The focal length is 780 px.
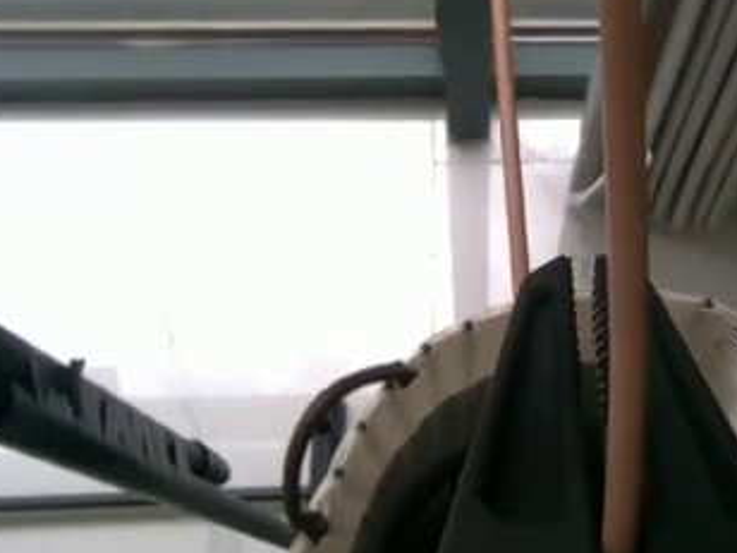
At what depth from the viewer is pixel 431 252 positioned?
1149 millimetres

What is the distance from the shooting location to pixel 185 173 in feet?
4.08

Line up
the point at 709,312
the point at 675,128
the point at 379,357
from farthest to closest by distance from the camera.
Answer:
the point at 379,357
the point at 675,128
the point at 709,312

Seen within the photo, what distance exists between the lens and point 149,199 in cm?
123.1

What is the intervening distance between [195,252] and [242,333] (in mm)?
148

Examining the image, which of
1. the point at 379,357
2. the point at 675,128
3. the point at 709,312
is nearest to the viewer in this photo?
the point at 709,312

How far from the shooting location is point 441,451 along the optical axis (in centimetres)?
81.7

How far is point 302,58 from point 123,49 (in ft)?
0.90

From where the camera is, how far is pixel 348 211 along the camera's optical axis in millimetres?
1189

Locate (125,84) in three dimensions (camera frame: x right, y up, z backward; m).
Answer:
(-0.356, 0.288, -1.267)

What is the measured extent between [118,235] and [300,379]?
0.35m

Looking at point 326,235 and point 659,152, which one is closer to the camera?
point 659,152

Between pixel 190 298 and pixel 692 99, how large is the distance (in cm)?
73.3

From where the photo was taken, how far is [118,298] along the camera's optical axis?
1.18 metres

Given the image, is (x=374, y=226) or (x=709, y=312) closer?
(x=709, y=312)

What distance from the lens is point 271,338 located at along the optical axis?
1.13 meters

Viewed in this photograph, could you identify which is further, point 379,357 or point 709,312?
point 379,357

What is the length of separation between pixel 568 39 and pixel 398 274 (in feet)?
1.50

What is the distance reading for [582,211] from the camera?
44.86 inches

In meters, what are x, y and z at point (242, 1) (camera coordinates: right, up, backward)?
(-0.178, 0.409, -1.219)

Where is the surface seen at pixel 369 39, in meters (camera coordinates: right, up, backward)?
(0.008, 0.367, -1.235)

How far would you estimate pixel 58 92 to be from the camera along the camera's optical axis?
1288 millimetres

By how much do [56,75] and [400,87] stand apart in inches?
20.19
